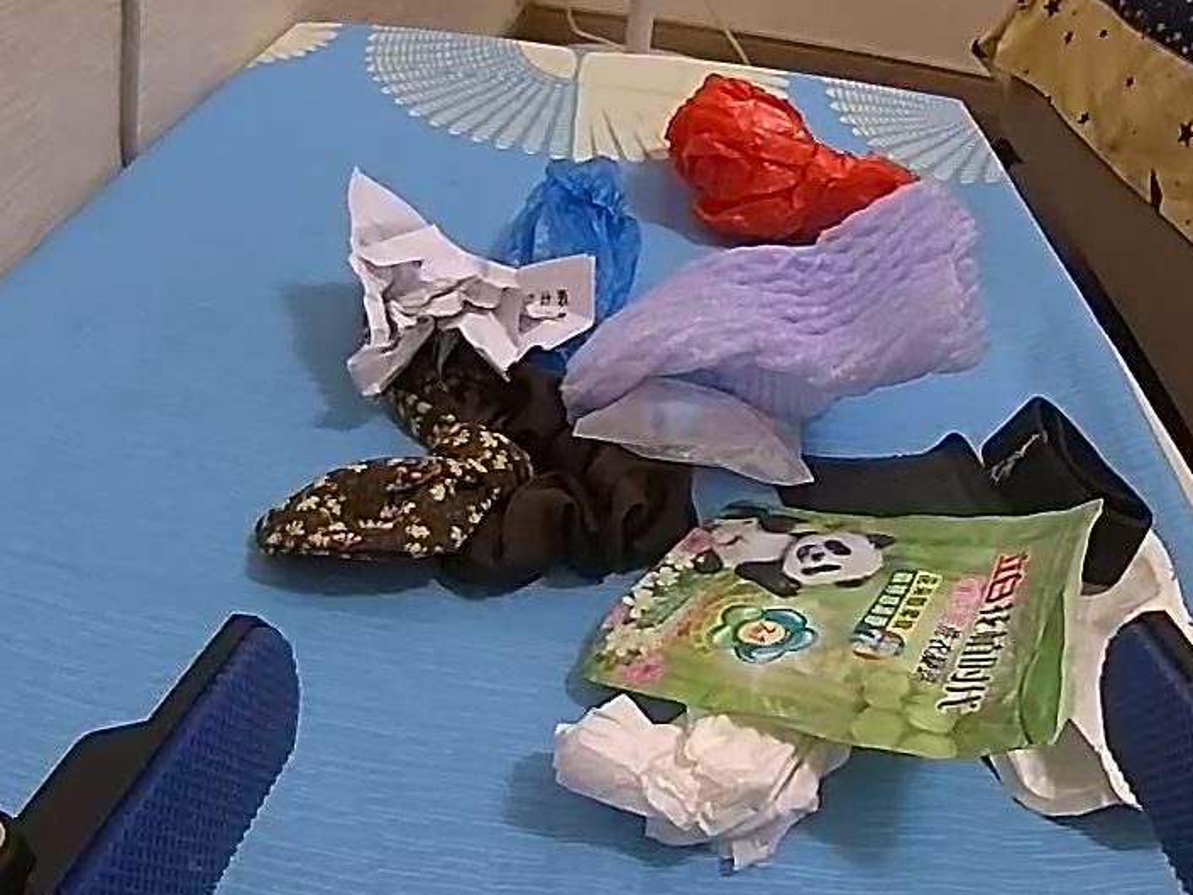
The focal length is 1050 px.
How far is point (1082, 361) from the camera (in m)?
0.42
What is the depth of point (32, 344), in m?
0.32
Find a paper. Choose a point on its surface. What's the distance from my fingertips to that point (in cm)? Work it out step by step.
Where the fingertips would meet: at (703, 605), depth ≈ 13.1 cm
Paper: at (417, 278), depth ≈ 35.6 cm
Forward = object depth - fingertip depth = 35.6 - 13.1 = 22.5 cm
Right of the fingertips ≈ -10.1 cm
Down from the fingertips ≈ -5.4 cm
Distance = √(forward² + right² + down²) = √(22.5² + (-10.1)² + (-5.4)²) = 25.2 cm
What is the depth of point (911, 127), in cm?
63.4
